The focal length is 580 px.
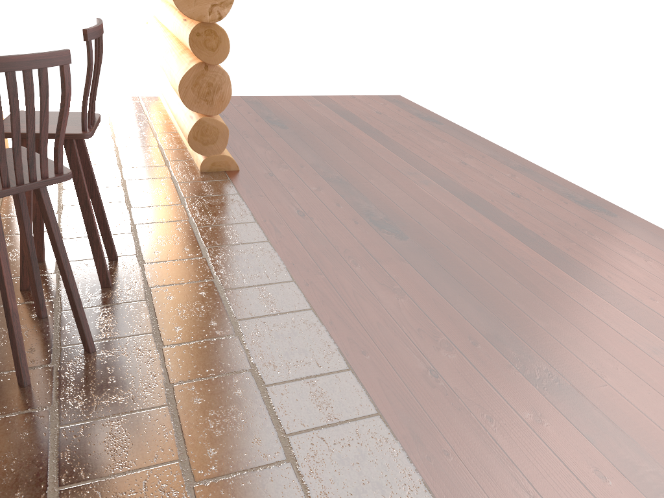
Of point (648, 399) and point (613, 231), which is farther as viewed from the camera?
point (613, 231)

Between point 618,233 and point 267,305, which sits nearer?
point 267,305

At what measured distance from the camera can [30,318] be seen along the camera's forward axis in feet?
9.20

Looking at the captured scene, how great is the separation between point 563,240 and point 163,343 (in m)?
2.89

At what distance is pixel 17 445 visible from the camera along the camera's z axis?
83.3 inches

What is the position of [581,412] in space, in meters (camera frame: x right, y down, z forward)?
(1.10, 0.72, 2.53)

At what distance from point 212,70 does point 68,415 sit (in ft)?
9.68

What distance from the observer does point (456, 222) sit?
427 centimetres

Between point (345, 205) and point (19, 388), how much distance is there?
2594mm

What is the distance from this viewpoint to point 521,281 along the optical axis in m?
3.54

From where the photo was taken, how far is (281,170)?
4.95m

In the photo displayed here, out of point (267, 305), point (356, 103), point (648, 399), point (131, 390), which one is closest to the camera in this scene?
point (131, 390)

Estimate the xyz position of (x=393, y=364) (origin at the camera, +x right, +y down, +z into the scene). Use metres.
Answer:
(0.29, 0.54, 2.72)

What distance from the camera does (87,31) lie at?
97.7 inches

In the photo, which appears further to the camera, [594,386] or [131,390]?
[594,386]

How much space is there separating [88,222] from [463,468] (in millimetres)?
2130

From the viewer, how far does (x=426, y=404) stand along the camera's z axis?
2495mm

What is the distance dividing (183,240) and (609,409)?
2.55m

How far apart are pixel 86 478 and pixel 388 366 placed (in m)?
1.34

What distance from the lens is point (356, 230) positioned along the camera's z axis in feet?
13.1

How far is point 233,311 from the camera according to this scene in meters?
3.00

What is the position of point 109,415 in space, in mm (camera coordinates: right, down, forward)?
(-881, 662, 2281)

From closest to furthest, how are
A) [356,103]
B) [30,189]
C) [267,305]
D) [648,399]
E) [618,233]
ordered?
[30,189], [648,399], [267,305], [618,233], [356,103]
